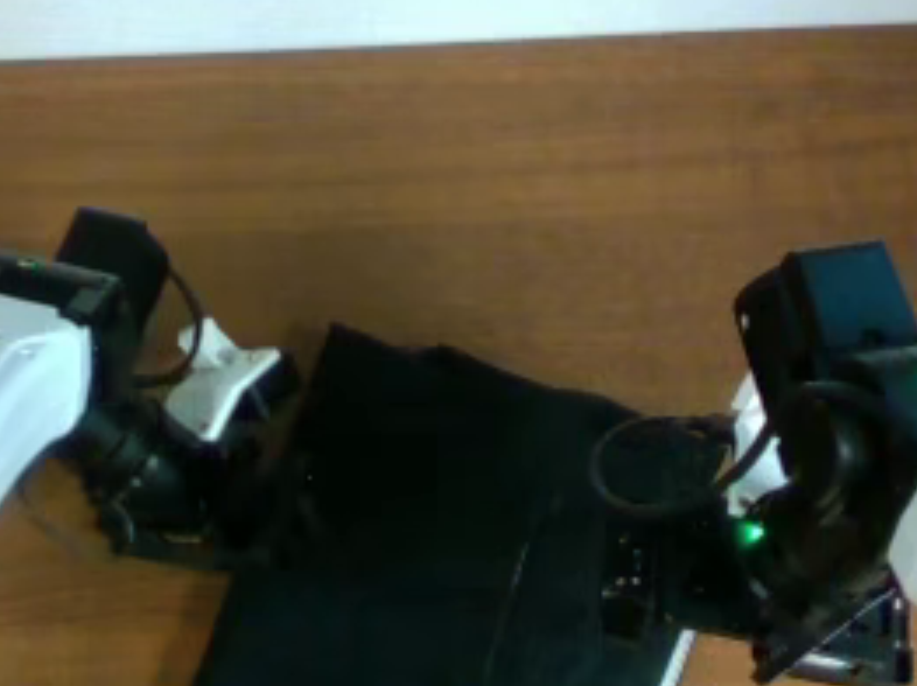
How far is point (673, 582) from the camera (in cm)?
69.7
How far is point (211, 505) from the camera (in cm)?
83.4
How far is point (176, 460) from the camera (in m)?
0.836
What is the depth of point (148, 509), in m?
0.844
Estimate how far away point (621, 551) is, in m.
0.722
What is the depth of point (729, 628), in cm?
69.2
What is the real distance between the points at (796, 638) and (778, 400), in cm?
11.6
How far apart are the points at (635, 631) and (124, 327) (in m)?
0.271
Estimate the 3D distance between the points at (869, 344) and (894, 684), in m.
0.183
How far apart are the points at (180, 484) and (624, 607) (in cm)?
24.7
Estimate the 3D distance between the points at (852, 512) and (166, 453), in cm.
37.0
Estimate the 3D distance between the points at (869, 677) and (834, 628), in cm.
2.8
